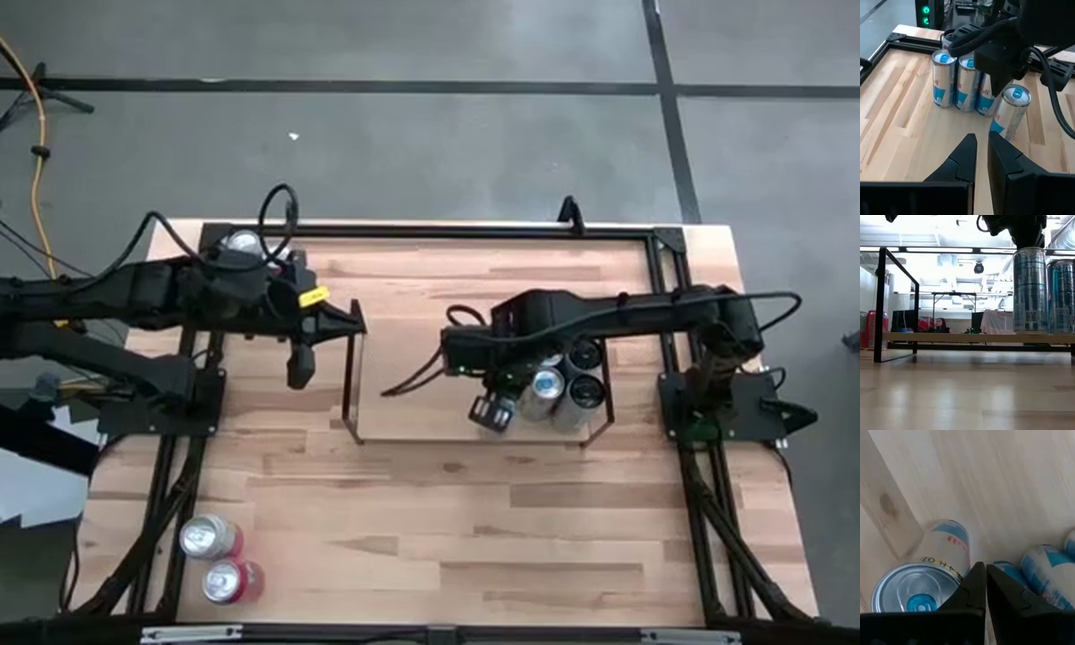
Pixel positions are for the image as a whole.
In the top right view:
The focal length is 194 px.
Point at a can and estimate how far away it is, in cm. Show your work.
Location: (1010, 109)
Edge pixels: (999, 105), (1022, 116)
Apparent size = sqrt((1022 - 999)^2 + (116 - 105)^2) = 25 px
True size ≈ 4.7 cm
Distance from the camera = focal length * true size / apparent size = 194 * 4.7 / 25 = 36.5 cm
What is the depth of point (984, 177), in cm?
38.3
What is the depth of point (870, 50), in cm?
220.9
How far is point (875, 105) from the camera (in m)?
0.536
